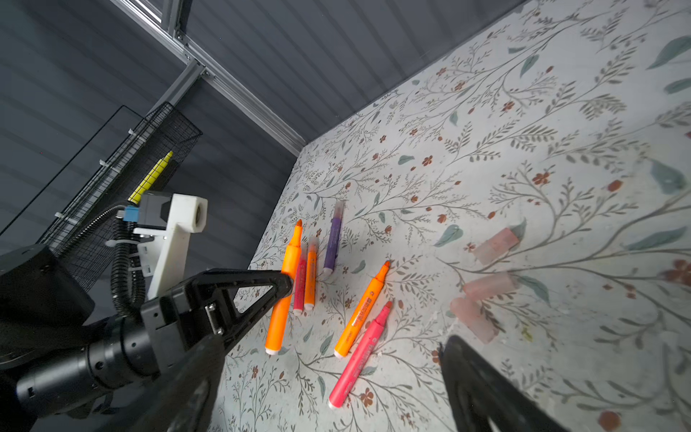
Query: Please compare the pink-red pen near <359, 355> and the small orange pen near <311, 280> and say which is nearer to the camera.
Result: the pink-red pen
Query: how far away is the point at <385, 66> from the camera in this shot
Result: 21.6 in
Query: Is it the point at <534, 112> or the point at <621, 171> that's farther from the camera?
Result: the point at <534, 112>
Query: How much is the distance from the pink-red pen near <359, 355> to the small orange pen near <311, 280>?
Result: 6.1 in
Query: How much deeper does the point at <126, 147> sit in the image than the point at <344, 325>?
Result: 9.6 in
